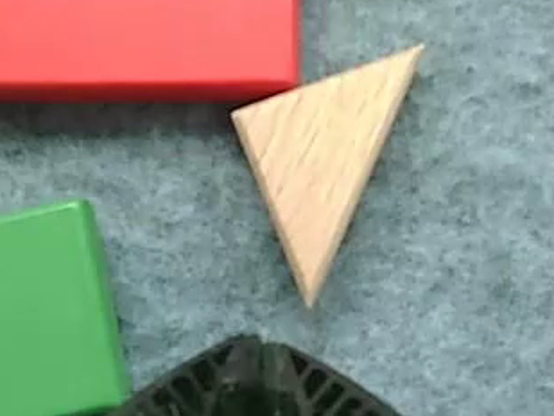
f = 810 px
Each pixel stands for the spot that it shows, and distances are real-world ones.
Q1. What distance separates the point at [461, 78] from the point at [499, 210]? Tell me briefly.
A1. Just about 25 millimetres.

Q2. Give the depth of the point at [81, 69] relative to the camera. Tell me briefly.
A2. 136 millimetres, roughly.

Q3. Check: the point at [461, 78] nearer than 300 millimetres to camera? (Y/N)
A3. Y

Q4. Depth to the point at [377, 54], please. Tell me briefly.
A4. Approximately 144 millimetres.

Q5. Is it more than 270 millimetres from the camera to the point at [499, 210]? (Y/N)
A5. N

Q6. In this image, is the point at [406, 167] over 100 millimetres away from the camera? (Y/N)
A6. Y

